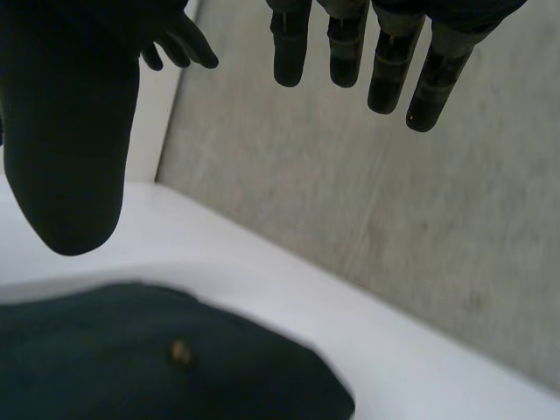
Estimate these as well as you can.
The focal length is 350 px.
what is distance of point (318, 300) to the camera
22 inches

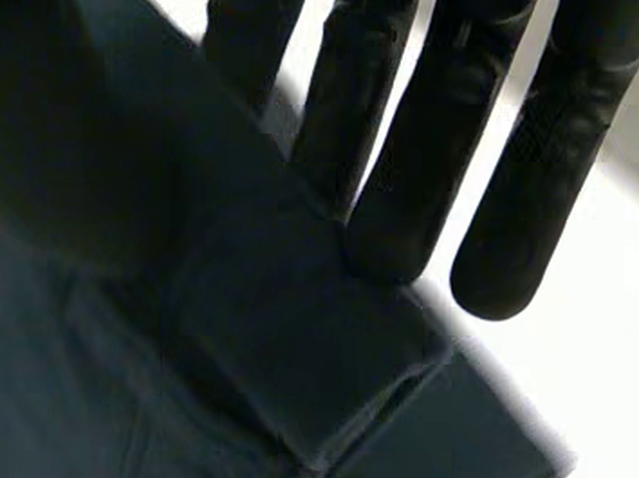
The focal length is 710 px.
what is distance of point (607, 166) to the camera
28 inches

